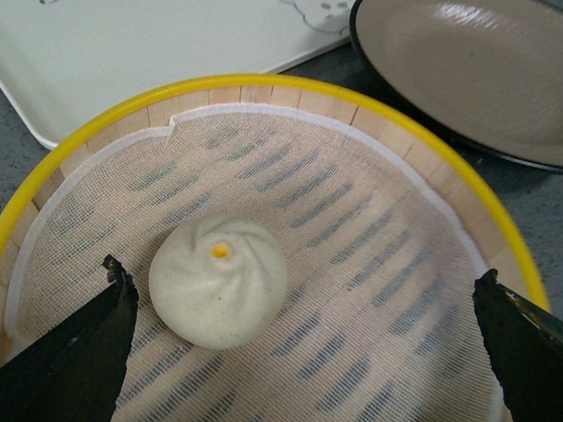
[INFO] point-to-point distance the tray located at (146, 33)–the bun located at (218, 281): 10.4 in
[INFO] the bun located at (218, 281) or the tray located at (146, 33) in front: The bun
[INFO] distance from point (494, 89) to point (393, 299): 8.2 in
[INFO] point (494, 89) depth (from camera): 12.1 in
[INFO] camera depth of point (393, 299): 7.5 in
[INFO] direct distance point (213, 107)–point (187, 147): 1.0 in
